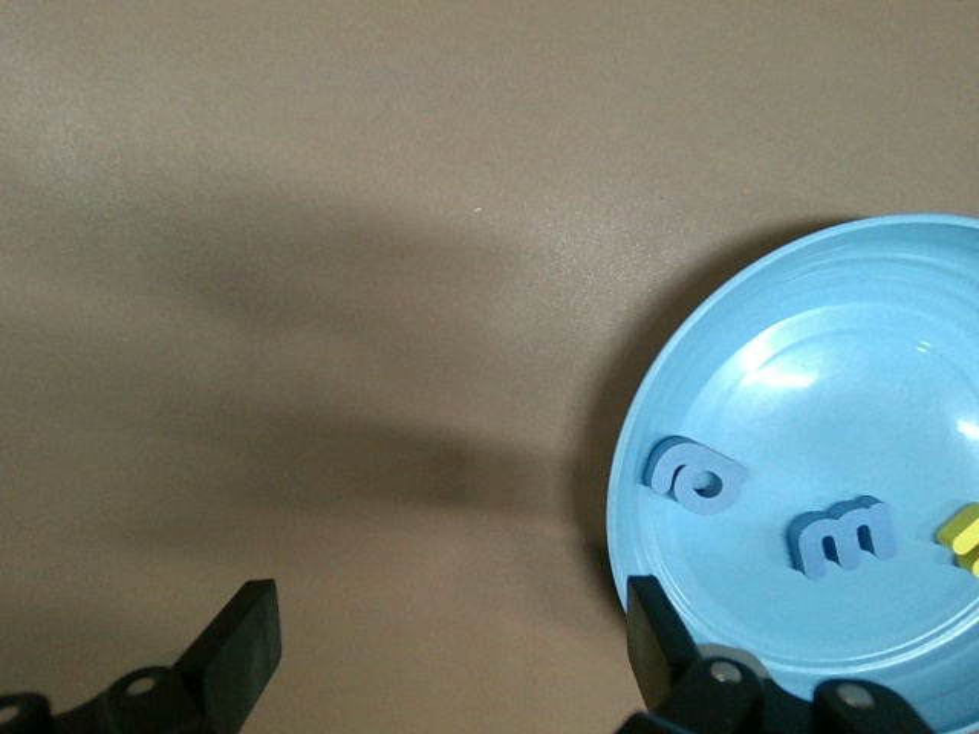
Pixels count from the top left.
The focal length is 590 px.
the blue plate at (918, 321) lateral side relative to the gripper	right
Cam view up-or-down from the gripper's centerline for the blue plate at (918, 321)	up
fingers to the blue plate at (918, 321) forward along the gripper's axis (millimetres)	54
